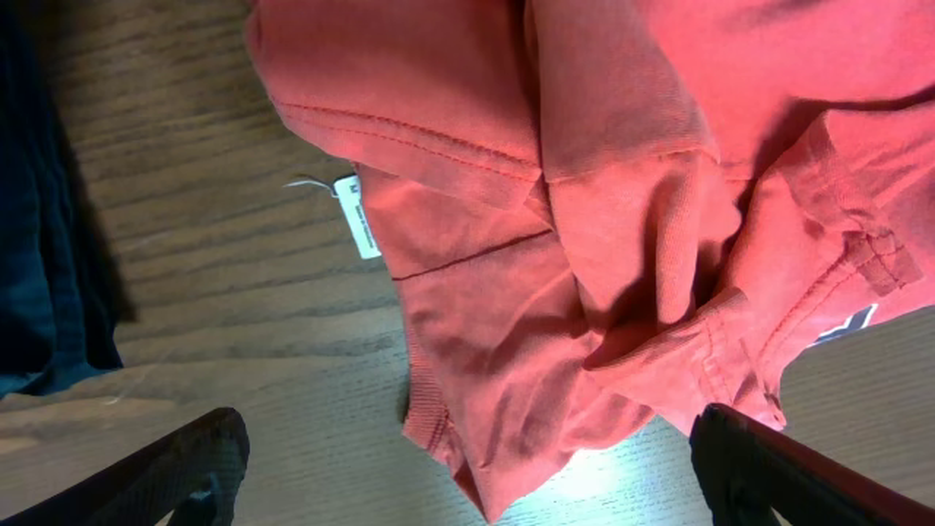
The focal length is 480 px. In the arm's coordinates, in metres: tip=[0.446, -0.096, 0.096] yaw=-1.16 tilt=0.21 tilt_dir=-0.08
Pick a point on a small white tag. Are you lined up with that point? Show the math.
Small white tag: at (348, 183)
Going straight down, the gripper lands at: (446, 291)
Offset right in the image ≈ -0.037 m
Offset up in the image ≈ 0.039 m
Image right, in the arm's axes = (cos(yaw), sin(yaw)) = (cos(-1.16), sin(-1.16)) = (0.399, -0.917)
Image up, in the arm's axes = (-sin(yaw), cos(yaw)) = (0.917, 0.399)
Move = offset right · image right + offset up · image up = -0.037 · (0.399, -0.917) + 0.039 · (0.917, 0.399) = (0.021, 0.049) m
New position = tip + move = (0.446, -0.096) + (0.021, 0.049) = (0.467, -0.047) m
Length of the move = √(0.021² + 0.049²) = 0.053 m
Lined up (within 0.02 m)? 0.053 ≥ 0.02, so no
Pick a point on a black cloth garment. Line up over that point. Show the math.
Black cloth garment: at (56, 298)
Going straight down, the gripper lands at: (446, 291)
Offset right in the image ≈ -0.130 m
Offset up in the image ≈ 0.003 m
Image right, in the arm's axes = (cos(yaw), sin(yaw)) = (cos(-1.16), sin(-1.16)) = (0.399, -0.917)
Image up, in the arm's axes = (-sin(yaw), cos(yaw)) = (0.917, 0.399)
Move = offset right · image right + offset up · image up = -0.130 · (0.399, -0.917) + 0.003 · (0.917, 0.399) = (-0.049, 0.120) m
New position = tip + move = (0.446, -0.096) + (-0.049, 0.120) = (0.397, 0.024) m
Length of the move = √((-0.049)² + 0.120²) = 0.130 m
Lined up before moving (within 0.02 m)? 0.130 ≥ 0.02, so no
